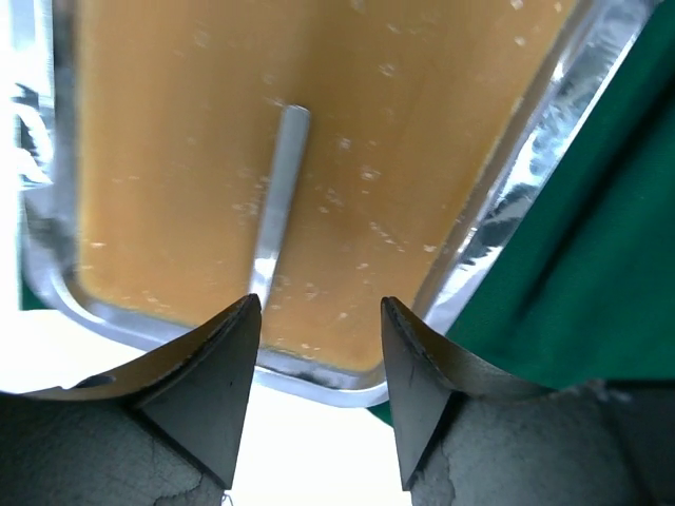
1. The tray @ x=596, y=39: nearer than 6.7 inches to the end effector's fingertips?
yes
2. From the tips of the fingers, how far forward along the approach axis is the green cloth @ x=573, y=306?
1.5 centimeters
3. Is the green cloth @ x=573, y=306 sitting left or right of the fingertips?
right
